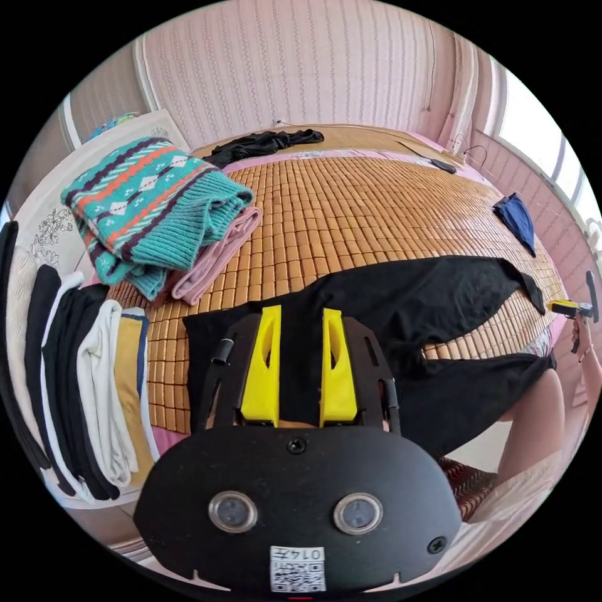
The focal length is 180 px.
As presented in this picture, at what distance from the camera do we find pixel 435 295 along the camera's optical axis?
0.28 metres

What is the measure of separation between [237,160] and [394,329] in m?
0.99

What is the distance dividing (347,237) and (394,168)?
55.3cm

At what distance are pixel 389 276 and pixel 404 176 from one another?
56.7 cm

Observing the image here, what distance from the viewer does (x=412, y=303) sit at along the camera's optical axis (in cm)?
27.3

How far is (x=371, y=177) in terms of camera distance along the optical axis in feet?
1.63

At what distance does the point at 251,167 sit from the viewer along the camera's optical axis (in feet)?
1.96

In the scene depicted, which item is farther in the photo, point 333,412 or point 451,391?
point 451,391

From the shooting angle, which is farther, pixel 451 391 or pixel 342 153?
pixel 342 153

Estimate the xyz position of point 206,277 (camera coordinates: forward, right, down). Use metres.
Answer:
(0.324, -0.195, -0.061)

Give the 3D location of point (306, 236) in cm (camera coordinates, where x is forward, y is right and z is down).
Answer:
(37.1, 0.8, -15.7)

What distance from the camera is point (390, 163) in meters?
0.57

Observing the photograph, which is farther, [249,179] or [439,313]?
[249,179]

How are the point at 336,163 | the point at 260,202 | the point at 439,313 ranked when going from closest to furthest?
the point at 439,313 < the point at 260,202 < the point at 336,163

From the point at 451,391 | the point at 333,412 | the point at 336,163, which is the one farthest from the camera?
the point at 336,163

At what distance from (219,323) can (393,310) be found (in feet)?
0.95

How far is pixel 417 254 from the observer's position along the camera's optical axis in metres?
0.34

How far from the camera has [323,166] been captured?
1.828ft

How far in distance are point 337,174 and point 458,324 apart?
1.930ft

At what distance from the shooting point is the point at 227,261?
0.35 meters

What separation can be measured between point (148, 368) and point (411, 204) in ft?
2.61

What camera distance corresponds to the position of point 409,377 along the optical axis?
22.3cm

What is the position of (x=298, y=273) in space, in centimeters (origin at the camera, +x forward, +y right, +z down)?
(32.5, -0.9, -6.3)
